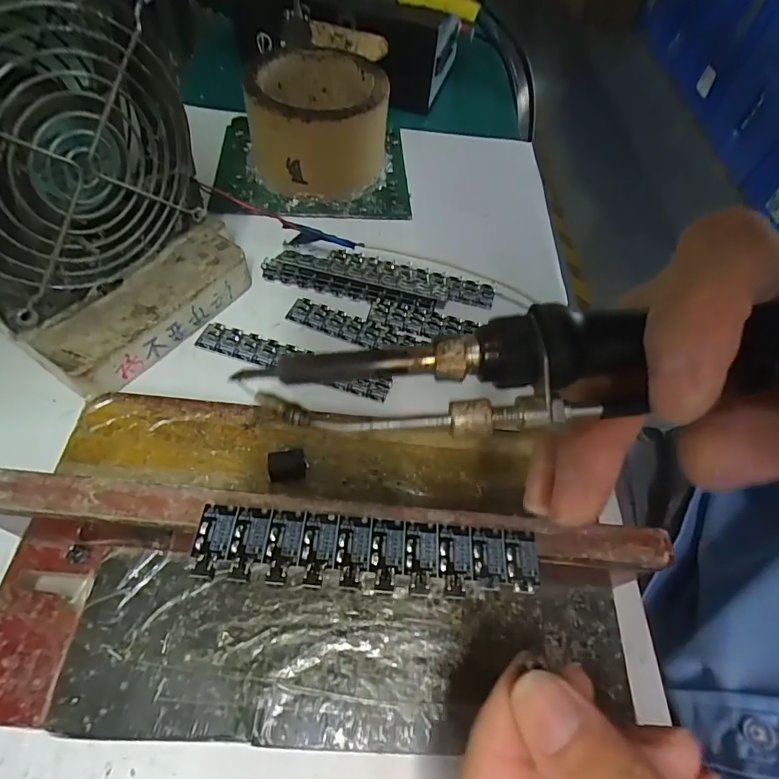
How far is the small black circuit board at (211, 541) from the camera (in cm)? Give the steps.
Endpoints: (222, 505), (202, 576)
Physical size ≈ 2.3 cm
Size in pixels = √((222 − 202)² + (576 − 505)²) = 74 px
Focal length ≈ 460 px
Depth = focal length × physical size / size in pixels = 460 × 2.3 / 74 = 14.3 cm
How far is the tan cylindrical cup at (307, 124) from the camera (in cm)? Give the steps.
Endpoints: (320, 48), (320, 200)
Physical size ≈ 10.7 cm
Size in pixels = 200 − 48 = 152 px
Depth = focal length × physical size / size in pixels = 460 × 10.7 / 152 = 32.4 cm
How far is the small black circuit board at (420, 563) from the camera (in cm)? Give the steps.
Endpoints: (421, 523), (419, 594)
Physical size ≈ 2.2 cm
Size in pixels = √((421 − 419)² + (594 − 523)²) = 71 px
Depth = focal length × physical size / size in pixels = 460 × 2.2 / 71 = 14.3 cm
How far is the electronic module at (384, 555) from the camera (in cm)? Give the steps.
Endpoints: (388, 520), (384, 592)
Physical size ≈ 2.3 cm
Size in pixels = √((388 − 384)² + (592 − 520)²) = 72 px
Depth = focal length × physical size / size in pixels = 460 × 2.3 / 72 = 14.7 cm
